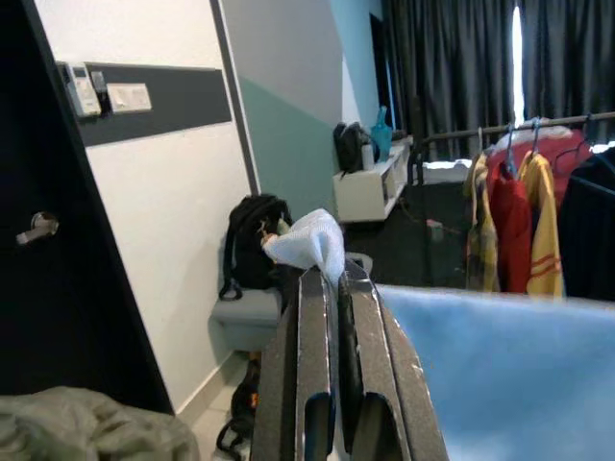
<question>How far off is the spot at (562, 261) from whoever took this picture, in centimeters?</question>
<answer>103.2 centimeters</answer>
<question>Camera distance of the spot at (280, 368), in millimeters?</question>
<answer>75 millimeters</answer>
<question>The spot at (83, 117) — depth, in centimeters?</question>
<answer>105.4 centimeters</answer>
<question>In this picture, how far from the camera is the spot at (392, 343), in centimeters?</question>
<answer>7.6 centimeters</answer>
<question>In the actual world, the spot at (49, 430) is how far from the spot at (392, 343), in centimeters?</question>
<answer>101.2 centimeters</answer>
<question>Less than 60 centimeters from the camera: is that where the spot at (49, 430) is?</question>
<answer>No</answer>
